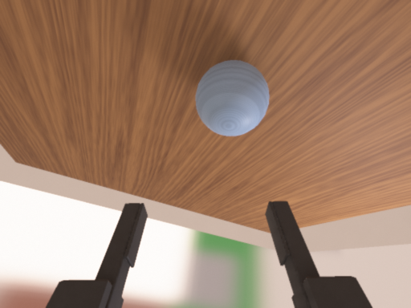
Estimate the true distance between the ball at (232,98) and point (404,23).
5.0 inches.

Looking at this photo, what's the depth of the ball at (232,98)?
5.3 inches.

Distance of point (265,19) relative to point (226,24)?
1.1 inches.

